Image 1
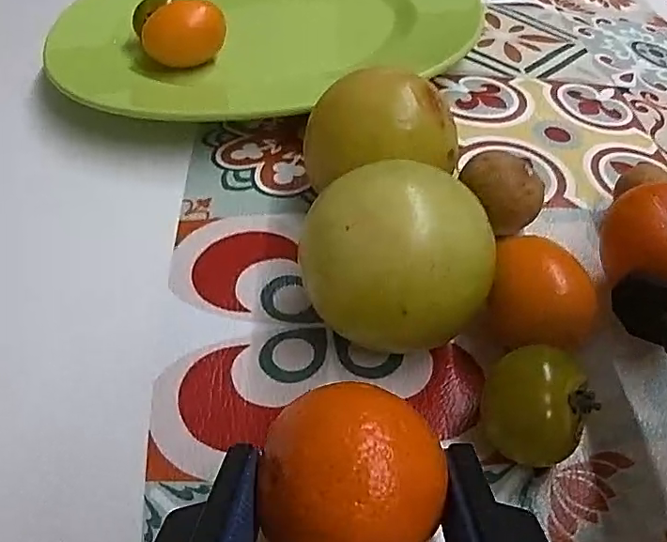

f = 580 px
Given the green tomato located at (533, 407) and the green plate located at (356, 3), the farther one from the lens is the green plate.
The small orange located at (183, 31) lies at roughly 23.4 centimeters from the camera.
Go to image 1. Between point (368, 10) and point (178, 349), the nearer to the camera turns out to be point (178, 349).
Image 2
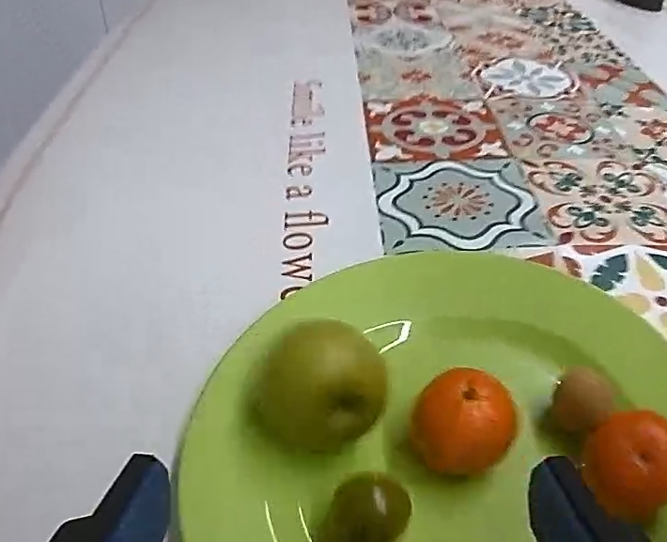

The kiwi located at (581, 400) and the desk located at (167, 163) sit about 31.8 centimeters from each other.
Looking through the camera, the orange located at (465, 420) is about 19.6 centimeters away.
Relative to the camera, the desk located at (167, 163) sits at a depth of 40.2 centimeters.
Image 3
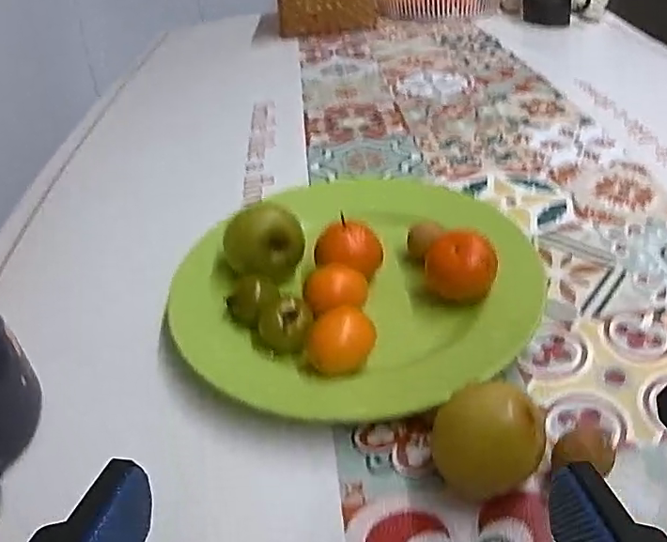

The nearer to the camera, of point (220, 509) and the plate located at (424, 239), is point (220, 509).
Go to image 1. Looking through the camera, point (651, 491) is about 13.1 centimeters away.
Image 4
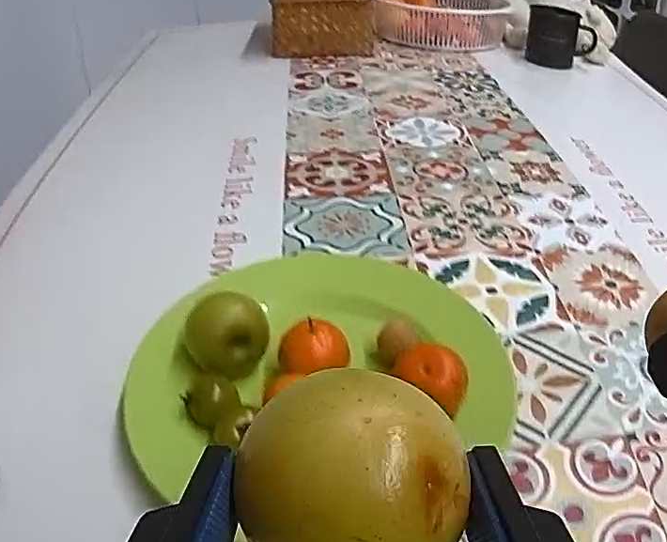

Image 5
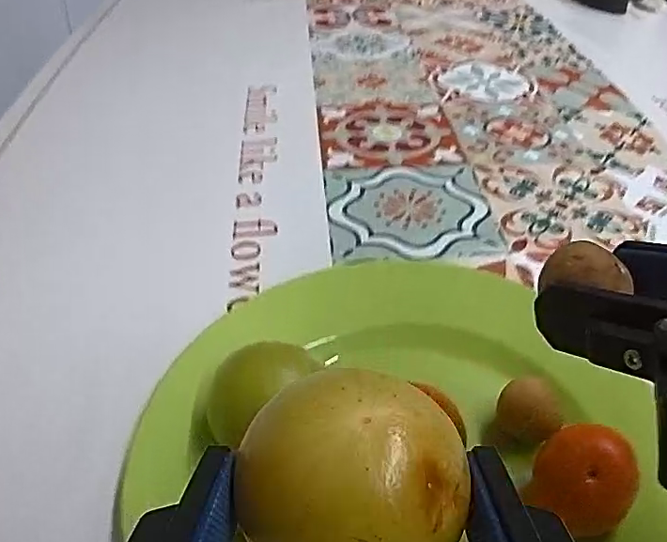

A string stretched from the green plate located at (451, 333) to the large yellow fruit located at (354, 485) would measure 17.6 centimeters.
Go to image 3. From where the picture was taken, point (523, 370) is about 29.0 centimeters away.
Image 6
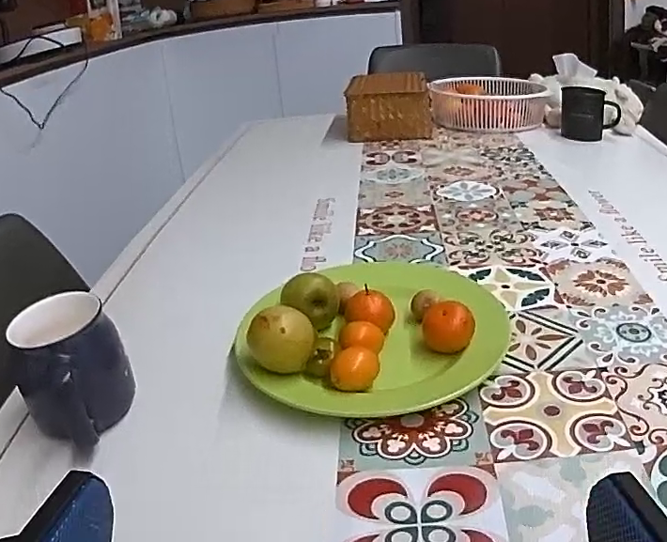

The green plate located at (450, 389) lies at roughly 38.8 centimeters from the camera.
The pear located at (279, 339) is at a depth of 40.9 centimeters.
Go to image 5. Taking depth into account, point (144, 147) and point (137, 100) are 8.7 centimeters apart.
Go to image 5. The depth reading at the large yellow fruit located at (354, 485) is 9.2 centimeters.
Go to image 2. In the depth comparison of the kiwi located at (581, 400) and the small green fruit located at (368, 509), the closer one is the small green fruit.
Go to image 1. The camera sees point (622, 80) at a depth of 26.7 centimeters.
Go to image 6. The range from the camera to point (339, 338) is 48.0 centimeters.
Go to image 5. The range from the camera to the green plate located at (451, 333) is 26.0 centimeters.
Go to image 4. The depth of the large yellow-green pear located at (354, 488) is 9.2 centimeters.
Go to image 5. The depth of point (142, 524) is 8.8 centimeters.
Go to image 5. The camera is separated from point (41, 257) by 32.4 centimeters.
